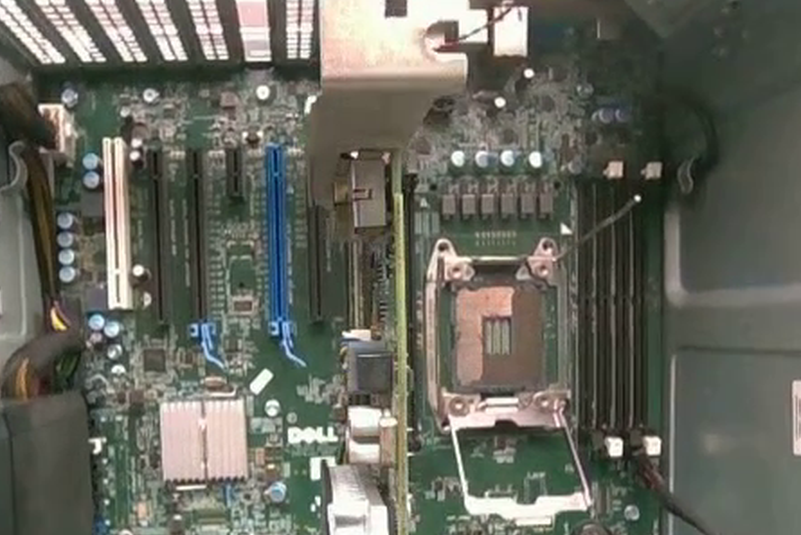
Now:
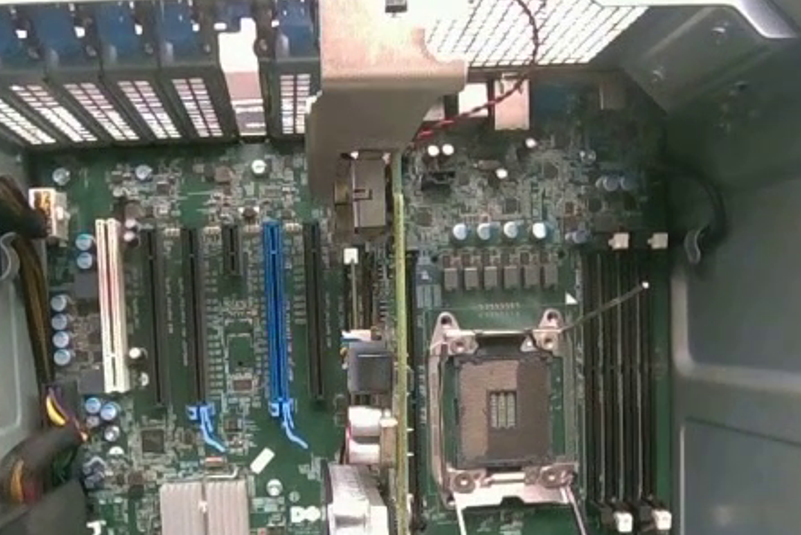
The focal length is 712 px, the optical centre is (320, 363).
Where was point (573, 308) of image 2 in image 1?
[568, 238]
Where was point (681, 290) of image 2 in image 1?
[674, 223]
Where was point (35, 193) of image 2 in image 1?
[44, 108]
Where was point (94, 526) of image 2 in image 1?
[95, 442]
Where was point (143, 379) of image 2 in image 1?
[145, 298]
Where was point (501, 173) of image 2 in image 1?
[499, 103]
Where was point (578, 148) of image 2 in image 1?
[575, 82]
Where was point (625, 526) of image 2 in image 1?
[616, 450]
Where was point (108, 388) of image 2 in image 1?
[112, 304]
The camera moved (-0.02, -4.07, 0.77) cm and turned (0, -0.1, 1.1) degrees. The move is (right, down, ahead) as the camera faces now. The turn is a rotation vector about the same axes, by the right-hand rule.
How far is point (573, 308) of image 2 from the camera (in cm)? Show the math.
Match in image 1: (568, 238)
Lens distortion: small
With the camera's turn undone = (568, 238) rotated by (0, 0.1, -1.1) degrees = (567, 233)
Parallax in y = 233 - 308 = -75 px
Pixels from centre = 233 - 363 = -130 px
Depth = (focal length * move down - pixels from centre * move ahead) / parallax = (712 * (-4.07) - (-130) * 0.77) / (-75) = (-2897.84 - (-100.1)) / (-75) = -2797.74 / (-75) = 37.3 cm
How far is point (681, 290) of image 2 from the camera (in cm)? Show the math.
Match in image 1: (674, 223)
Lens distortion: small
With the camera's turn undone = (674, 223) rotated by (0, 0.1, -1.1) degrees = (673, 216)
Parallax in y = 216 - 290 = -74 px
Pixels from centre = 216 - 363 = -147 px
Depth = (focal length * move down - pixels from centre * move ahead) / parallax = (712 * (-4.07) - (-147) * 0.77) / (-74) = (-2897.84 - (-113.19)) / (-74) = -2784.65 / (-74) = 37.6 cm
